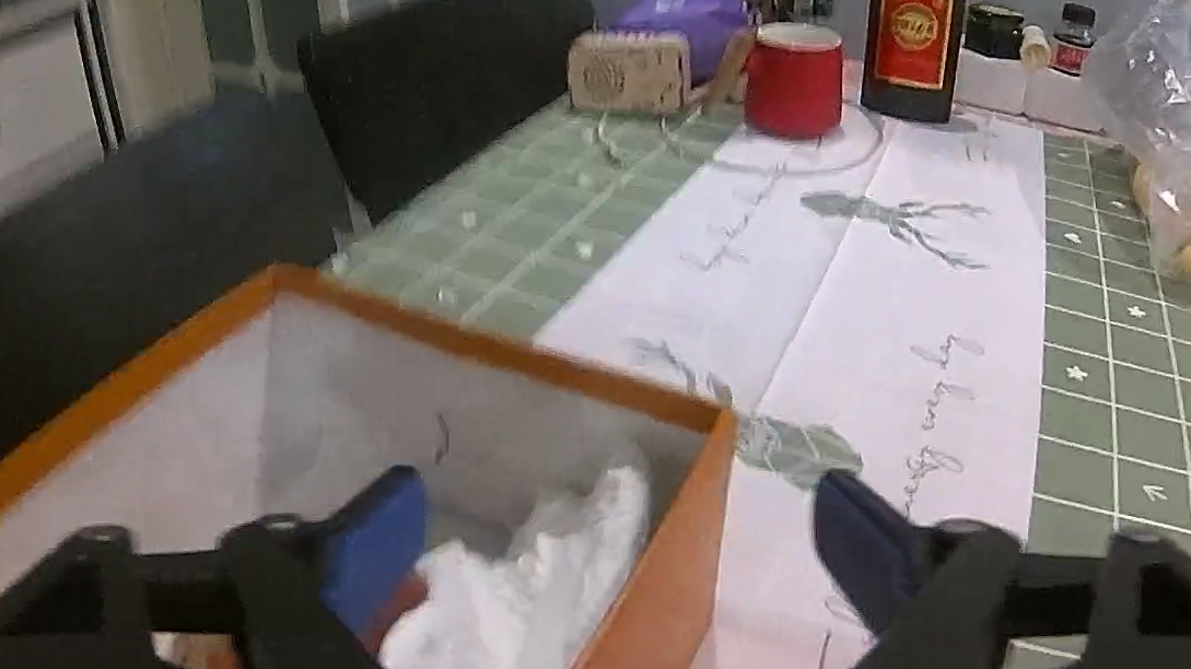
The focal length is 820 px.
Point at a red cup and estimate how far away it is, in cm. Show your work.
Pixel: (795, 61)
Edges: (748, 80), (842, 82)
Size in pixels = √((842 - 748)² + (82 - 80)²) = 94 px
True size ≈ 8.6 cm
Depth = focal length × true size / size in pixels = 820 × 8.6 / 94 = 75.0 cm
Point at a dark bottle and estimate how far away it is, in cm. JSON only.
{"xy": [910, 42], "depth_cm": 74.7}
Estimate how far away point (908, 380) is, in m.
0.45
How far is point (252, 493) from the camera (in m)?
0.35
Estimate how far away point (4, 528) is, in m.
0.22
